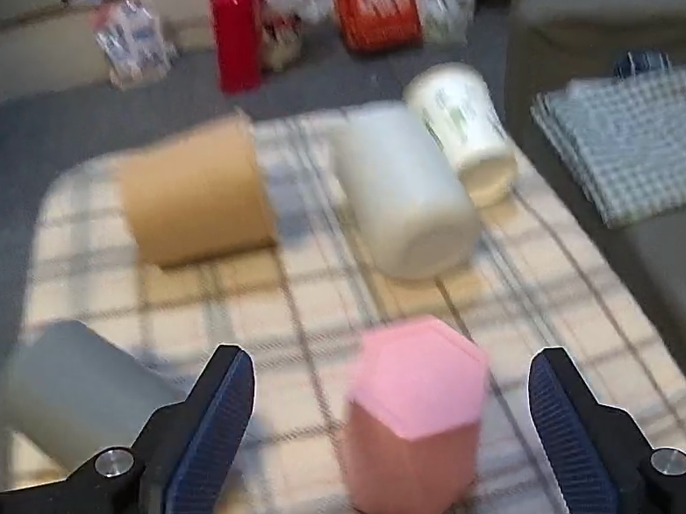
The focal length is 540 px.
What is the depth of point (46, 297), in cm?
31.5
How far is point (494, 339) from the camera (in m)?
0.32
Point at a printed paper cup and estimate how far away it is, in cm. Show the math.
Position in the image: (466, 125)
Endpoints: (429, 68), (509, 184)
Apparent size = sqrt((509 - 429)**2 + (184 - 68)**2) = 141 px
Physical size ~ 10.7 cm
Depth = focal length * physical size / apparent size = 540 * 10.7 / 141 = 41.0 cm
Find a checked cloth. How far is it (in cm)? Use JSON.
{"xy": [682, 135], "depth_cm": 78.7}
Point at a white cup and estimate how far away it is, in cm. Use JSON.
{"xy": [410, 201], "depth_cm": 30.8}
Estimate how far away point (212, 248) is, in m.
0.33
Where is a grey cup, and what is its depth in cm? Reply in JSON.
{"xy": [84, 395], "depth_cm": 20.1}
